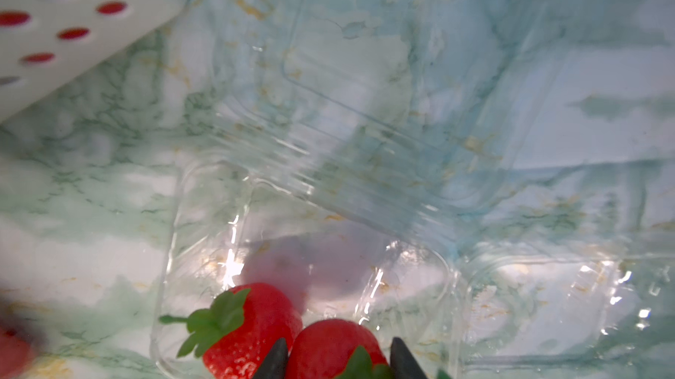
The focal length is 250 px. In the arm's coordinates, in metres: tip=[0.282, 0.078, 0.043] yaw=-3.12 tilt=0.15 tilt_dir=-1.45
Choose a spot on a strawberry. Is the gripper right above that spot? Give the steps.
Strawberry: at (323, 363)
Spot straight below the gripper: (329, 353)
Gap right in the image ≈ -0.002 m
Gap up in the image ≈ 0.012 m (as if seen from straight overhead; perspective puts the point's pixel below the landing spot)
Image right, in the arm's axes = (cos(yaw), sin(yaw)) = (cos(-3.12), sin(-3.12)) = (-1.000, -0.022)
Image up, in the arm's axes = (-sin(yaw), cos(yaw)) = (0.022, -1.000)
Move = gap right · image right + gap up · image up = -0.002 · (-1.000, -0.022) + 0.012 · (0.022, -1.000) = (0.002, -0.012) m
Target = tip + move = (0.282, 0.078) + (0.002, -0.012) = (0.284, 0.066) m
Length of the move = √(0.002² + (-0.012)²) = 0.012 m
Lined up (within 0.02 m)? 0.012 < 0.02, so yes
